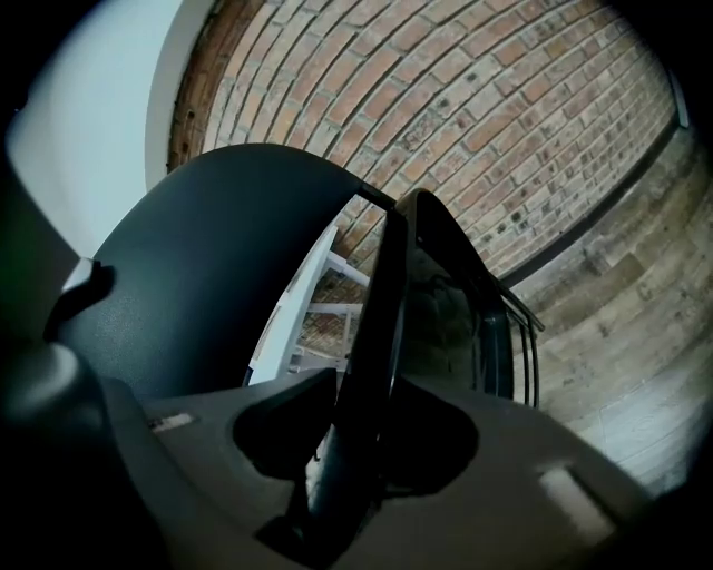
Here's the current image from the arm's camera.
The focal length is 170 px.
Prompt: Guess how far the spot at (332, 276) is from the lens.
1. 6.1 inches
2. 27.7 inches
3. 13.0 inches
Response: 2

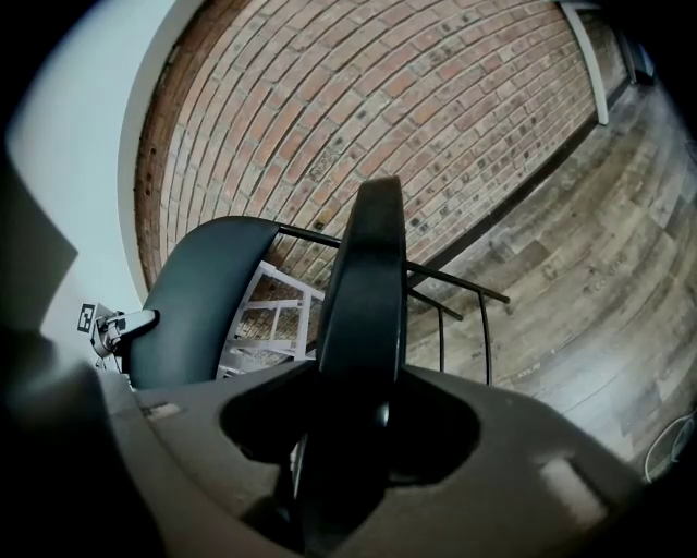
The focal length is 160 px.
Prompt: Guess how far the spot at (418, 283) is from the lens.
1. 34.5 inches
2. 18.2 inches
Response: 1

